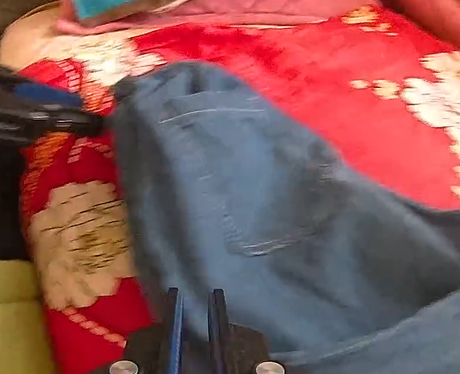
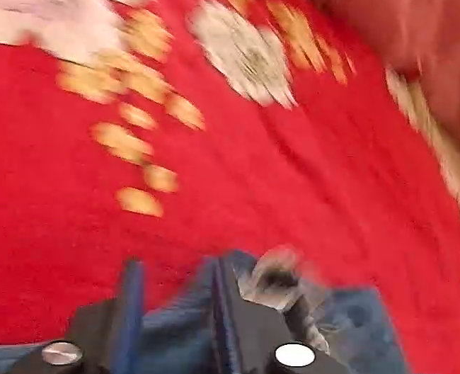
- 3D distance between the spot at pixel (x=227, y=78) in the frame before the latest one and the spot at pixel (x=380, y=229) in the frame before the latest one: 16cm
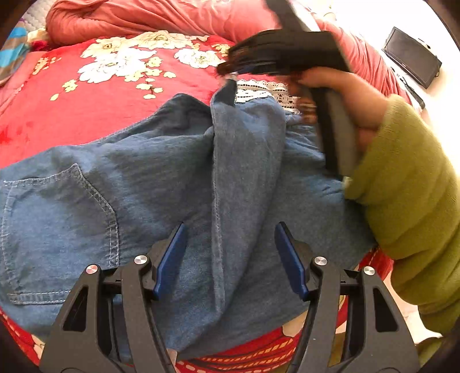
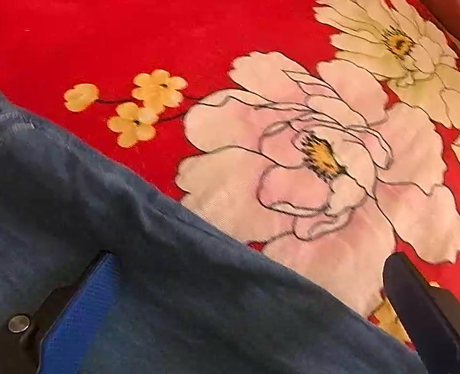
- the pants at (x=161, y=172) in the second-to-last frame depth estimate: 12cm
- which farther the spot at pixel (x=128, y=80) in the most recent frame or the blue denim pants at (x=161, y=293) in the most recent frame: The spot at pixel (x=128, y=80) in the most recent frame
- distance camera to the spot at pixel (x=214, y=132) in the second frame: 27cm
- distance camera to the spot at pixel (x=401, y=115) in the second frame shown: 52cm
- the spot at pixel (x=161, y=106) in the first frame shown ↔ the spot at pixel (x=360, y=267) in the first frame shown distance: 16cm
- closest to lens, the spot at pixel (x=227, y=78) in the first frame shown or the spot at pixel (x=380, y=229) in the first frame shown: The spot at pixel (x=380, y=229) in the first frame shown
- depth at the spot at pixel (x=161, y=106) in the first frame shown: 24cm
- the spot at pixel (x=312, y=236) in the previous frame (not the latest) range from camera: 14cm
